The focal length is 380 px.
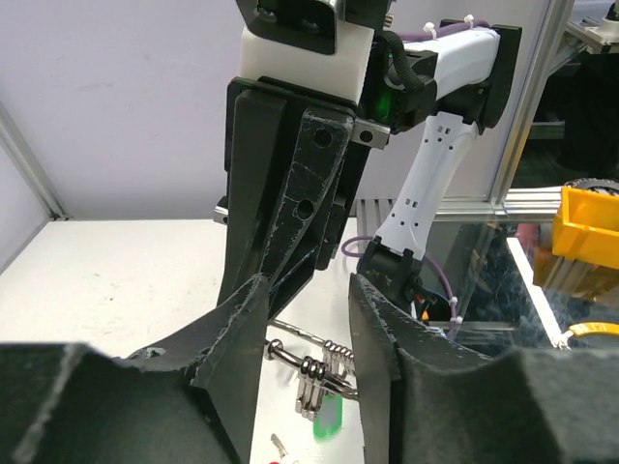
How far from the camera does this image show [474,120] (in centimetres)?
47.5

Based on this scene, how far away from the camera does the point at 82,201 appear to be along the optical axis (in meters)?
0.895

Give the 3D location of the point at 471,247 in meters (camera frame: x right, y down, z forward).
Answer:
(0.309, 0.023, 0.723)

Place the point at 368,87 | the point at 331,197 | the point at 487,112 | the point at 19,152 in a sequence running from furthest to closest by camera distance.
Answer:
the point at 19,152 > the point at 487,112 > the point at 368,87 > the point at 331,197

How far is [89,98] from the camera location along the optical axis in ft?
2.359

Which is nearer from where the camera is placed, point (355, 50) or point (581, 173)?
point (355, 50)

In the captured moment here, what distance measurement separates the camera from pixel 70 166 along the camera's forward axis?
32.66 inches

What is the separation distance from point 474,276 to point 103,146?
30.71 inches

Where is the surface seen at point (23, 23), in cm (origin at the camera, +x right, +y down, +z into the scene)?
(-48.8, -36.2, 64.0)

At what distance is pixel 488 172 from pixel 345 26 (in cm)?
72.1

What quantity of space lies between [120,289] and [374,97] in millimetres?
613

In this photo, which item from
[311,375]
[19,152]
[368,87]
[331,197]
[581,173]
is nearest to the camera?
[311,375]

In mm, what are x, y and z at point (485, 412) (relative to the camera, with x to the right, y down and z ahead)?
(19, 19, 41)

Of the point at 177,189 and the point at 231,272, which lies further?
the point at 177,189

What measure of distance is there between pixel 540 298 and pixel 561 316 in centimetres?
4.2

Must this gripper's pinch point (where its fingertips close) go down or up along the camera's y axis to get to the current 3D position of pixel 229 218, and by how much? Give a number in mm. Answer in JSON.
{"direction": "up", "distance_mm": 26}

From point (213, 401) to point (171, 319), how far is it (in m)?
0.616

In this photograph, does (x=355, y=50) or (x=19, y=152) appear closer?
(x=355, y=50)

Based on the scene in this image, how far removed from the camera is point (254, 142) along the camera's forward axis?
0.555 feet

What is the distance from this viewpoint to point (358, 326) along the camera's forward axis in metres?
0.117

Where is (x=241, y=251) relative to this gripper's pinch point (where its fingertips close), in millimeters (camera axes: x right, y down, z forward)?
(-32, -11, 25)

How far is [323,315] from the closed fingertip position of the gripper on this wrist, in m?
0.482

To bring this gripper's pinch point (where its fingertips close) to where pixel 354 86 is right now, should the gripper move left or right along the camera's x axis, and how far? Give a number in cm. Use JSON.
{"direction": "right", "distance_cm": 2.0}

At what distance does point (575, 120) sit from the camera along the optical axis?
2055 millimetres

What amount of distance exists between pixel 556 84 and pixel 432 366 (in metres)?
2.616

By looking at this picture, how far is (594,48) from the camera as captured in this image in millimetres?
1730

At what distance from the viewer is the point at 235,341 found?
3.32 inches
